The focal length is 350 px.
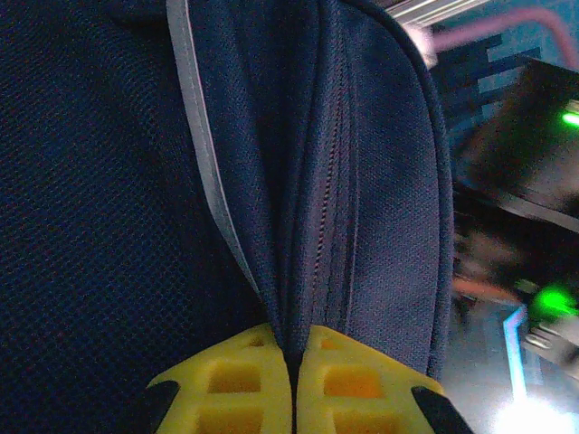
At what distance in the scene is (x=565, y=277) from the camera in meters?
0.16

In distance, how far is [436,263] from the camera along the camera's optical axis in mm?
109

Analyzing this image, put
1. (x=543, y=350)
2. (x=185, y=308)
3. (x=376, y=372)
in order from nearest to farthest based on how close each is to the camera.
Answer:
(x=376, y=372) < (x=185, y=308) < (x=543, y=350)

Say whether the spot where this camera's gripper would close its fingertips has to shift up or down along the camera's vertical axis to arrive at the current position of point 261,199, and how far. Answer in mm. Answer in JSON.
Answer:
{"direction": "up", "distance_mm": 38}

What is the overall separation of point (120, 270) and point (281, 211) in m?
0.05

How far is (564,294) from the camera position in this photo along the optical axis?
0.16 metres

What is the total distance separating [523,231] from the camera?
0.18 meters

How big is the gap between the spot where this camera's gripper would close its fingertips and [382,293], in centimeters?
2.9

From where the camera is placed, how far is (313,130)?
8.5 cm

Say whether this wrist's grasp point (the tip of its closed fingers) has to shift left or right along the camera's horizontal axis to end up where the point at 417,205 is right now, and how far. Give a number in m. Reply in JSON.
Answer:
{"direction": "right", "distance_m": 0.038}

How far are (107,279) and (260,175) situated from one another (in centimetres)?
5.0

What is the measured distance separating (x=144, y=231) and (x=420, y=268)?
8.2 centimetres

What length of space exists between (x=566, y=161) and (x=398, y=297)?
0.325 feet

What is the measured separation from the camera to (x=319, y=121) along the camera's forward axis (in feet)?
0.28

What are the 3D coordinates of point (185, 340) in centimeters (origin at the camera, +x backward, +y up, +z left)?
(-9.1, -3.2, 2.7)

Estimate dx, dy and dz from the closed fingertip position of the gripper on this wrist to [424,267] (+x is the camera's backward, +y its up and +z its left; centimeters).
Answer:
(-1.5, 1.9, -4.0)

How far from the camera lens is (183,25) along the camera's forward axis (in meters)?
0.09

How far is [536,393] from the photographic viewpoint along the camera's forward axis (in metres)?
0.58

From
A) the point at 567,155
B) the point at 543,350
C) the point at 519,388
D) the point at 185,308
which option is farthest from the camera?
the point at 519,388

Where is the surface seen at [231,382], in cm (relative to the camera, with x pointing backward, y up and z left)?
(-7.1, -3.4, 1.2)

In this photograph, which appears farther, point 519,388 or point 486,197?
point 519,388

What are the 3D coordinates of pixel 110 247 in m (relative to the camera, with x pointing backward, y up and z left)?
(-0.096, -0.008, 0.049)

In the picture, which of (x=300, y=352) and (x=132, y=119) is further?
(x=132, y=119)

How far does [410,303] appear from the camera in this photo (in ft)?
0.35

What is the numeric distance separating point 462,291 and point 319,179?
141mm

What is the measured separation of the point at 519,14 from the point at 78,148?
64.6 centimetres

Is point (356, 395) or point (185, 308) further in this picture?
point (185, 308)
